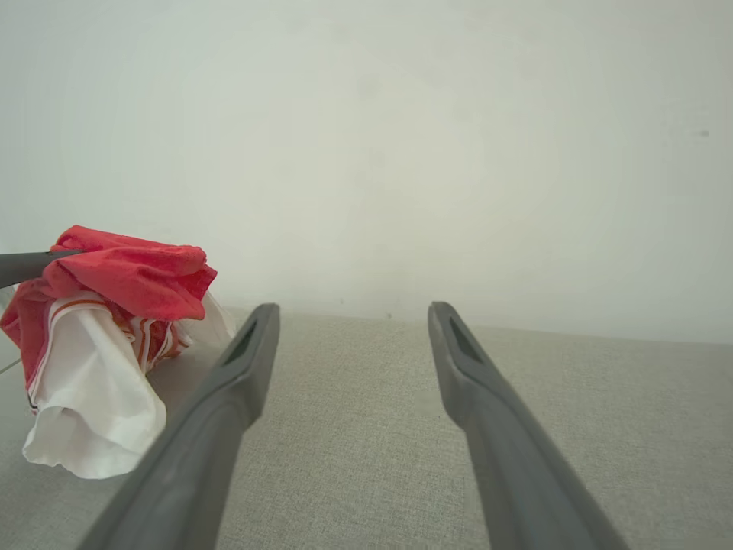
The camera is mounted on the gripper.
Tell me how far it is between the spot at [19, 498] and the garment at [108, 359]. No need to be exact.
About 6 inches.
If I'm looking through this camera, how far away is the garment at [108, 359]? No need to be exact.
About 10 inches.
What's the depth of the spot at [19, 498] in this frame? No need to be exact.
About 11 inches.
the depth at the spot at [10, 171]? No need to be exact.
About 31 inches.
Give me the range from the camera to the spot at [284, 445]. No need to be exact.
About 12 inches.
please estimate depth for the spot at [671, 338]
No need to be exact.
About 21 inches.
